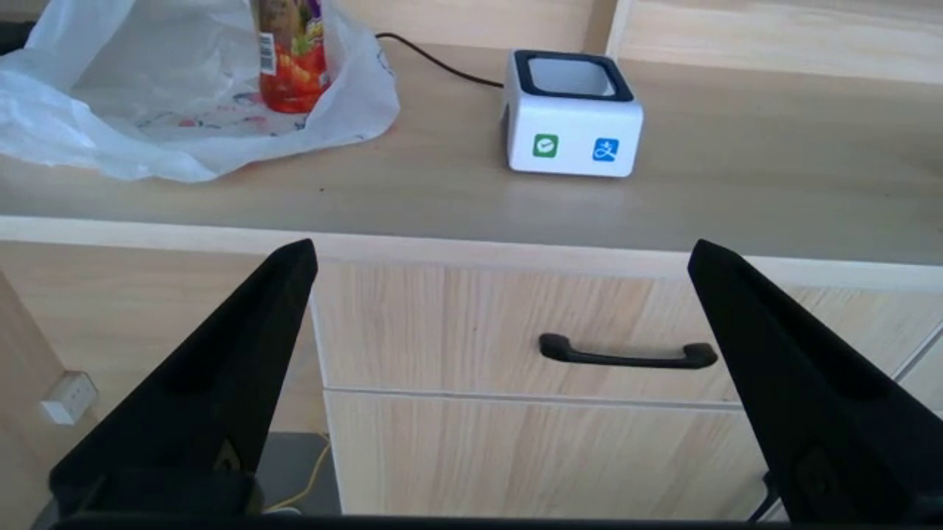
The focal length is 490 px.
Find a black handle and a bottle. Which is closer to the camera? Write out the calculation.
Black handle: pixel (699, 358), depth ≈ 35.8 cm
Bottle: pixel (292, 80), depth ≈ 42.8 cm
Comparison: 35.8 < 42.8
Answer: black handle
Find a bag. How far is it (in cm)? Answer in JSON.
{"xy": [133, 103], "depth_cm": 41.7}
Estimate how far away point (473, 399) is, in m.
0.403
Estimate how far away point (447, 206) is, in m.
0.334
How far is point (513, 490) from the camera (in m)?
0.491
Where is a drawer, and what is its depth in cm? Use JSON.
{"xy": [430, 329], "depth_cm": 35.3}
